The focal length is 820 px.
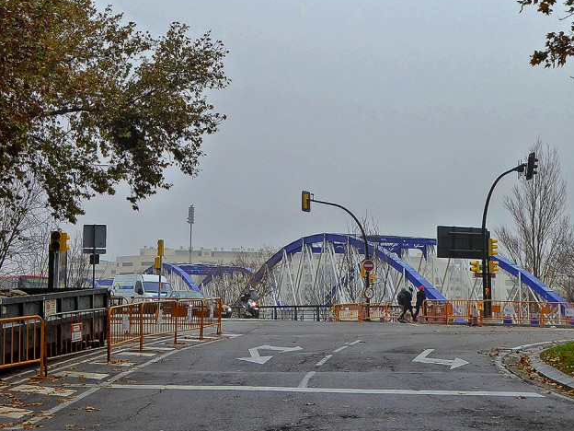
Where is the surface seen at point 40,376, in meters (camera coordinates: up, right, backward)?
(-2.66, -4.09, -13.82)

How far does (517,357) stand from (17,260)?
1224 inches

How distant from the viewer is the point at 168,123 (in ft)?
75.0

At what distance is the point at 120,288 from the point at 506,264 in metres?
26.5

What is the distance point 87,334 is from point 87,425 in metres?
9.29

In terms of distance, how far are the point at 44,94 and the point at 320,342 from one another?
8991mm

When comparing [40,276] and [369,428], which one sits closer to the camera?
[369,428]

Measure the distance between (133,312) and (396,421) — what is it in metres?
12.2

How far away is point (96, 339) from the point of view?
19.4 metres

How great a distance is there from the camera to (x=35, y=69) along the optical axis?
51.0 ft

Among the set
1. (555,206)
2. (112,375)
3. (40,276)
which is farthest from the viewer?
(555,206)

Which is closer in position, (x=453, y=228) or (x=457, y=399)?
(x=457, y=399)

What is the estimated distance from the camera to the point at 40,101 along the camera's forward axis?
61.0 feet

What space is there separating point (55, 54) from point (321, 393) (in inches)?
433

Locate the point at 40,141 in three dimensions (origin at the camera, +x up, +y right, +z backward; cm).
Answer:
(192, -641, -2120)

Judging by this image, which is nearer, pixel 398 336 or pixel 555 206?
pixel 398 336

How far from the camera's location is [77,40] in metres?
22.2

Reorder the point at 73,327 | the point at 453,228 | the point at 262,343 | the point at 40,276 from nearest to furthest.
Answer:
the point at 73,327 → the point at 262,343 → the point at 453,228 → the point at 40,276

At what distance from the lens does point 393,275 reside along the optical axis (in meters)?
69.4

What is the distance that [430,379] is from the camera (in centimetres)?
1345

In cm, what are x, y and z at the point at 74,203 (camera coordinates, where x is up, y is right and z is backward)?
(35, -598, -2307)

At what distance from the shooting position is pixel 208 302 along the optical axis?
40.8 m

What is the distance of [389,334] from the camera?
78.1ft
